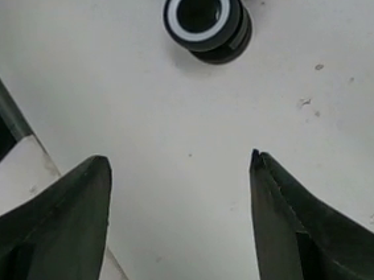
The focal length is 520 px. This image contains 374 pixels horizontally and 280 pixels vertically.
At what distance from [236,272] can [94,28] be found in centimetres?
24.5

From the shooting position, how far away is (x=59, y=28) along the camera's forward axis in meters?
0.480

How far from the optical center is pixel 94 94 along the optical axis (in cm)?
44.4

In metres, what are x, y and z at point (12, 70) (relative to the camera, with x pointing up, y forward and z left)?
(0.066, 0.496, 0.166)

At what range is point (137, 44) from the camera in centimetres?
43.5

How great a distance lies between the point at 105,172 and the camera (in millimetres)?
140

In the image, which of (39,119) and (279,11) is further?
(39,119)

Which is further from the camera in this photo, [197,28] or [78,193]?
[197,28]

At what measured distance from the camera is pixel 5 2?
523 mm

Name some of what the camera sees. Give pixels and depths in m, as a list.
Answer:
- wheel (206, 15): 0.355 m

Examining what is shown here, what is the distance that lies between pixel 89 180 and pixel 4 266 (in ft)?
0.155

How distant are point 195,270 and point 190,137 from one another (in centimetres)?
9.4

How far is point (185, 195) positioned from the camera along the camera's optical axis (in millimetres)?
384

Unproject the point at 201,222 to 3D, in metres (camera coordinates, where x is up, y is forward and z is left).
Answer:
(-0.057, 0.374, -0.010)

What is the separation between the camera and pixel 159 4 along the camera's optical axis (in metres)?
0.434

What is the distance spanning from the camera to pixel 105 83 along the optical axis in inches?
17.36

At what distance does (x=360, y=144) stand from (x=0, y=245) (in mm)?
288

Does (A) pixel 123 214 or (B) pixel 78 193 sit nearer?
(B) pixel 78 193
